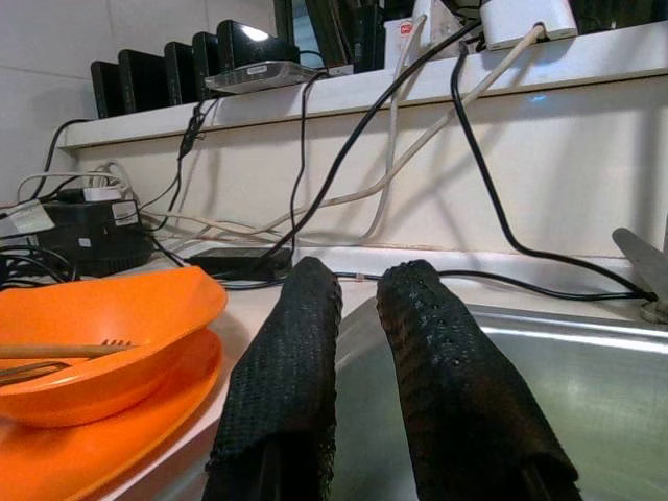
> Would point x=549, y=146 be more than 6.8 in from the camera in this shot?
yes
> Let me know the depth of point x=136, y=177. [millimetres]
From the lens, point x=136, y=177 is about 716 mm away.
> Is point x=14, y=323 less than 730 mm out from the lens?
yes
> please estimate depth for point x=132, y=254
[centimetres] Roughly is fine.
From the viewpoint of this photo, point x=132, y=254 is 65 cm away.
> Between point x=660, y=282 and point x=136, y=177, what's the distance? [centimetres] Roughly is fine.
Point x=660, y=282 and point x=136, y=177 are 72 cm apart.
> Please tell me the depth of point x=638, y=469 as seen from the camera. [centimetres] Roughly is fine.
Point x=638, y=469 sits 33 cm from the camera.
